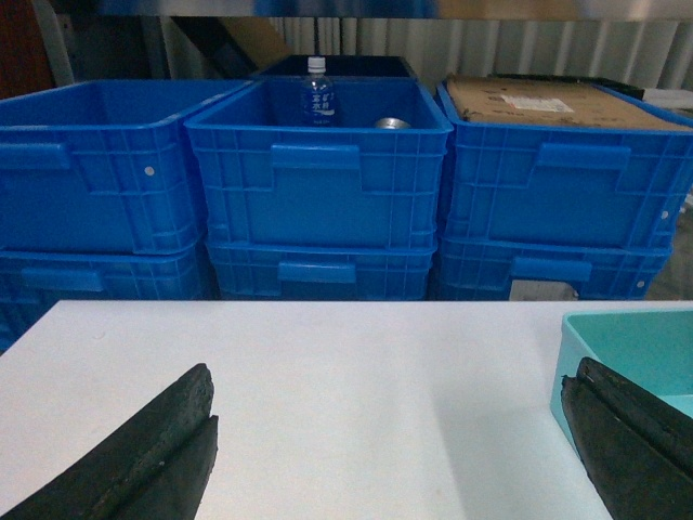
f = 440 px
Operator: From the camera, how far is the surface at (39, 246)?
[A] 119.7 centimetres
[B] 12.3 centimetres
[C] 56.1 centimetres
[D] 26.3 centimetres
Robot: C
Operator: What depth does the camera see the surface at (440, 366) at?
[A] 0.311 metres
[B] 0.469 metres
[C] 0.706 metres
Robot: B
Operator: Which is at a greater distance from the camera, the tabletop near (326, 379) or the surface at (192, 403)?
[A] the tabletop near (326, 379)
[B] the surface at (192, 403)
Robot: A
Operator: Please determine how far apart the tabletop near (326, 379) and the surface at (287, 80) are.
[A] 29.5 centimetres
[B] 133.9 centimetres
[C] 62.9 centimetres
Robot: C
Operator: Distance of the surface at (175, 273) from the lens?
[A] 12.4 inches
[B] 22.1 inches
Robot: B
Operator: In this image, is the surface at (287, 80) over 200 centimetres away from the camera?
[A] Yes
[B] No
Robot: B
